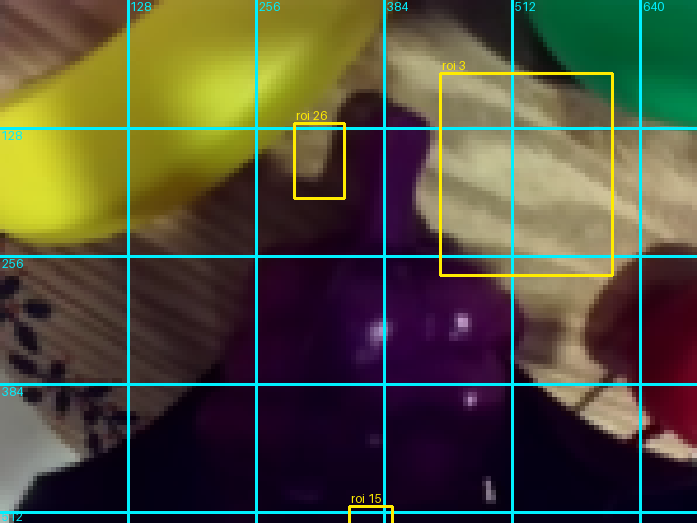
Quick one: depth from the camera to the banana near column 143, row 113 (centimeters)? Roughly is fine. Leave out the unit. 8
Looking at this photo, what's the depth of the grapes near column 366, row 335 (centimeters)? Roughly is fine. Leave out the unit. 9
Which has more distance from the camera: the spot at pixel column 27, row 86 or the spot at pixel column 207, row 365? spot at pixel column 207, row 365
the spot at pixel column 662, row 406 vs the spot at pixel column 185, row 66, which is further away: spot at pixel column 662, row 406
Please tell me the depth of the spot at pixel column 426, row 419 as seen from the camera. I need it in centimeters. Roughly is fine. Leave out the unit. 9
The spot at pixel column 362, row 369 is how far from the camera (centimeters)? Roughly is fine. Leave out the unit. 9
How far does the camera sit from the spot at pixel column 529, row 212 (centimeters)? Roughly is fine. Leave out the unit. 13
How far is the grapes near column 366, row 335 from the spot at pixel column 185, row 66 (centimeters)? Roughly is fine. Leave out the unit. 5
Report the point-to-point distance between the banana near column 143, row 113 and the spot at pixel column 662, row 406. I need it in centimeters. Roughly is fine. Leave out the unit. 14
